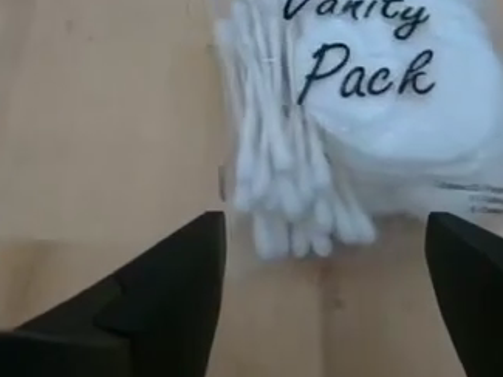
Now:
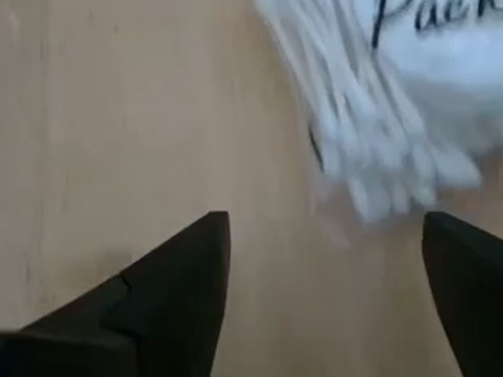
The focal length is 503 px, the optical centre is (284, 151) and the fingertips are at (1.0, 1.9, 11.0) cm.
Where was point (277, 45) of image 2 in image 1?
[225, 80]
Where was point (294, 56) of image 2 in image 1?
[237, 93]
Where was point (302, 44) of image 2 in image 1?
[245, 84]
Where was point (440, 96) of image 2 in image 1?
[351, 158]
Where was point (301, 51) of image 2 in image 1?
[242, 91]
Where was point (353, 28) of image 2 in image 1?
[292, 80]
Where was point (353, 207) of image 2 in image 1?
[253, 242]
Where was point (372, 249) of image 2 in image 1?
[266, 286]
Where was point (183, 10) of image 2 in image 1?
[154, 29]
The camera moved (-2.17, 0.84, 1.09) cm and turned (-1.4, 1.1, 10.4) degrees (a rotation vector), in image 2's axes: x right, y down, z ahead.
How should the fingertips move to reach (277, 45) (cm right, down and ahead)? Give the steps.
In image 1: (225, 80)
Lens distortion: small
With the camera's turn undone = (225, 80) rotated by (1.4, -1.1, -10.4) degrees = (202, 80)
Parallax in x = 202 - 277 = -75 px
Pixels from centre = 202 - 284 = -82 px
Depth = (focal length * move right - pixels from centre * move ahead) / parallax = (503 * (-2.17) - (-82) * 1.09) / (-75) = (-1091.51 - (-89.38)) / (-75) = -1002.13 / (-75) = 13.4 cm
Right of the camera = (x - centre x) * depth / focal length = (277 - 284) * 13.4 / 503 = -0.2 cm
Down from the camera = (y - centre y) * depth / focal length = (45 - 151) * 13.4 / 503 = -2.8 cm
From the fingertips = (right, down, depth) - fingertips = (-0.2, -2.8, 13.4) - (1.0, 1.9, 11.0) = (-1.2, -4.7, 2.4) cm
Between the fingers? no
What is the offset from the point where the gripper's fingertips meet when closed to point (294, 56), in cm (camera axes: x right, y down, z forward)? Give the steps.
In image 1: (237, 93)
Lens distortion: small
With the camera's turn undone = (237, 93) rotated by (1.4, -1.1, -10.4) degrees = (216, 91)
Parallax in x = 216 - 294 = -78 px
Pixels from centre = 216 - 284 = -68 px
Depth = (focal length * move right - pixels from centre * move ahead) / parallax = (503 * (-2.17) - (-68) * 1.09) / (-78) = (-1091.51 - (-74.12)) / (-78) = -1017.39 / (-78) = 13.0 cm
Right of the camera = (x - centre x) * depth / focal length = (294 - 284) * 13.0 / 503 = 0.3 cm
Down from the camera = (y - centre y) * depth / focal length = (56 - 151) * 13.0 / 503 = -2.5 cm
From the fingertips = (right, down, depth) - fingertips = (0.3, -2.5, 13.0) - (1.0, 1.9, 11.0) = (-0.7, -4.4, 2.0) cm
Between the fingers? no
